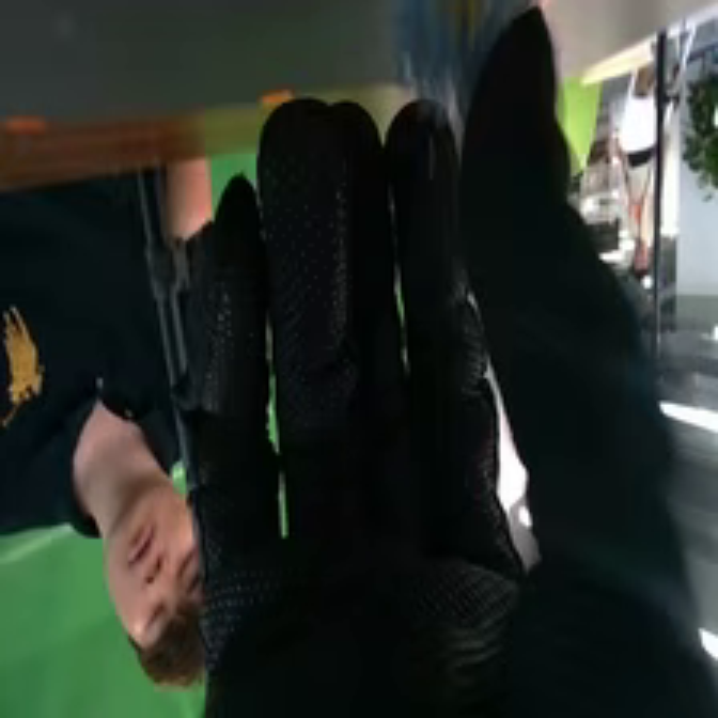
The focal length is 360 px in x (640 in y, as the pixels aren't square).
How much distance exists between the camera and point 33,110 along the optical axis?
0.628ft

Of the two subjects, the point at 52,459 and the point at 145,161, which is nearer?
the point at 145,161

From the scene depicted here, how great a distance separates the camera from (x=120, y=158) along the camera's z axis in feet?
0.944

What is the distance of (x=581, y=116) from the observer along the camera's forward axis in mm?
2063

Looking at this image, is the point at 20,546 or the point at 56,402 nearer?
the point at 56,402

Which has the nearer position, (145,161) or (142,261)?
(145,161)

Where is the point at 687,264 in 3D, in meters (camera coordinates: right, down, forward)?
(2.934, -0.468, 3.240)

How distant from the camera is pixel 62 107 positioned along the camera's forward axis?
0.195m

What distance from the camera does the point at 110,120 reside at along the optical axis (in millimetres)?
222

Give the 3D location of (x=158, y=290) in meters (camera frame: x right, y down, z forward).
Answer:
(-0.204, -0.037, 0.360)

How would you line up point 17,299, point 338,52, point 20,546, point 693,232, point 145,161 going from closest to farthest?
1. point 338,52
2. point 145,161
3. point 17,299
4. point 20,546
5. point 693,232

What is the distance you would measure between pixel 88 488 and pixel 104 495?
0.117 ft

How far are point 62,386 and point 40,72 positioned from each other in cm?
55.4

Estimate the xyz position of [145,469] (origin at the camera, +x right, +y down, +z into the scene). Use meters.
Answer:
(-0.379, 0.111, 0.630)

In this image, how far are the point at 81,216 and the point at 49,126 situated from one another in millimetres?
448

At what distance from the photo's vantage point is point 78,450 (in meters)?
0.614

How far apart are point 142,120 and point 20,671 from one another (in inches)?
50.84

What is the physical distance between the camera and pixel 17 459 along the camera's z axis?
0.587 metres

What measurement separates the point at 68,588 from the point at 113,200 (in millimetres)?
868

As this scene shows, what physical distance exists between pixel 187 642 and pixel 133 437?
226mm

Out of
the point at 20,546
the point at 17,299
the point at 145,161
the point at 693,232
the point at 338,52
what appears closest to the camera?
the point at 338,52

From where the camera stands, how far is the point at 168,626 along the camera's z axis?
23.36 inches

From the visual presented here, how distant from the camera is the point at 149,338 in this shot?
25.24 inches
